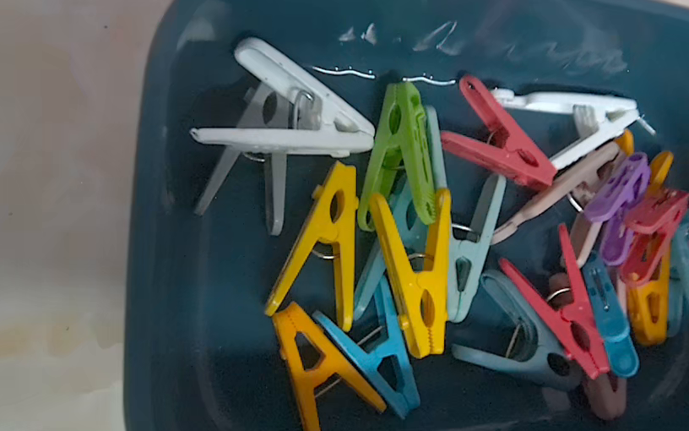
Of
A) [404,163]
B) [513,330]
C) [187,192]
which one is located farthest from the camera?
[513,330]

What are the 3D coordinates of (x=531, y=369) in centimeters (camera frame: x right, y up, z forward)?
(7.4, -5.6, 21.6)

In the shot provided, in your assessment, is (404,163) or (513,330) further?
(513,330)

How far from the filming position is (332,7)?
187 mm

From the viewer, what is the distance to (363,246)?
0.214 m

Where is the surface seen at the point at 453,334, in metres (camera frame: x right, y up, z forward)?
(0.045, -0.043, 0.224)

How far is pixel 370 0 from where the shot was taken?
0.184 meters

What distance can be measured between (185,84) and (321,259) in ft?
0.267

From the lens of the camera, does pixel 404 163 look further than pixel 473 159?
No

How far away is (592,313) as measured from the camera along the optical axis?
0.213 meters

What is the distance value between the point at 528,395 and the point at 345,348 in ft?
0.274

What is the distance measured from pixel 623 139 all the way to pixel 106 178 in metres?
0.215

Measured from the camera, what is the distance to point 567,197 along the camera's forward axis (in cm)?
24.1

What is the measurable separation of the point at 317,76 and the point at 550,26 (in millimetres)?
90

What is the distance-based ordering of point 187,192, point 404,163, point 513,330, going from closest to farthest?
point 187,192 < point 404,163 < point 513,330

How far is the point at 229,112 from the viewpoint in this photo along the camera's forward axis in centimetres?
20.3

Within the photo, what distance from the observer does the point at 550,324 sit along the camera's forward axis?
0.217 meters

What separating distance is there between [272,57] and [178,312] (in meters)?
0.081

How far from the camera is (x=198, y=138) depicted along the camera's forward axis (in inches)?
6.70

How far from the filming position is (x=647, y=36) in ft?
0.683

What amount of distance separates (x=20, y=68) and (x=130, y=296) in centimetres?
10.3

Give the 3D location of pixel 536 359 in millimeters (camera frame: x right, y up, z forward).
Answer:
(76, -52, 217)

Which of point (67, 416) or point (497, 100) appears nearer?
point (67, 416)
